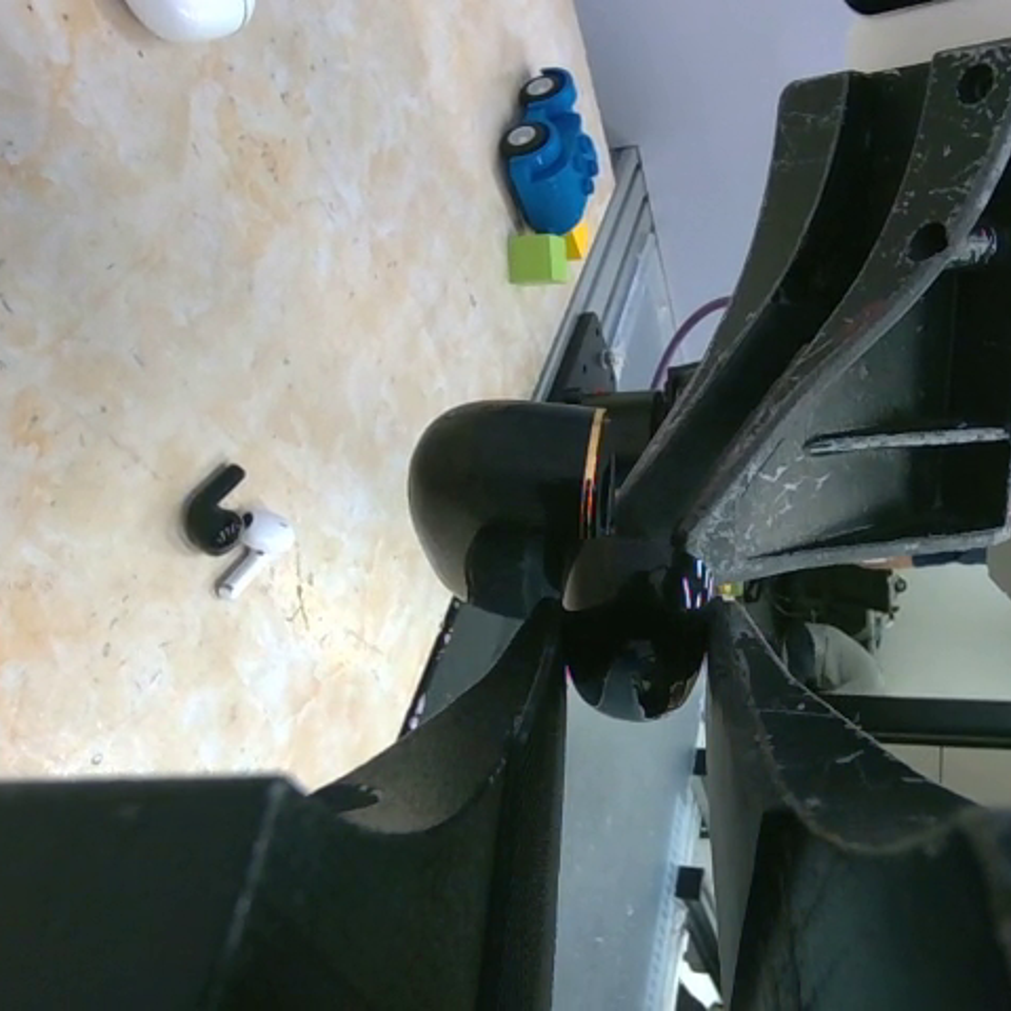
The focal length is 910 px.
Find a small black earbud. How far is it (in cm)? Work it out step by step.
Location: (213, 525)
Endpoints: (212, 555), (215, 470)
Size in the image = sqrt((215 - 212)^2 + (555 - 470)^2) = 85 px
Actual size: about 2.7 cm
Distance from the camera = focal length * actual size / size in the image = 910 * 2.7 / 85 = 28.9 cm
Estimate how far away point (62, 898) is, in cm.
3.1
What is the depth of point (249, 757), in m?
0.298
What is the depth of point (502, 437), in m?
0.131
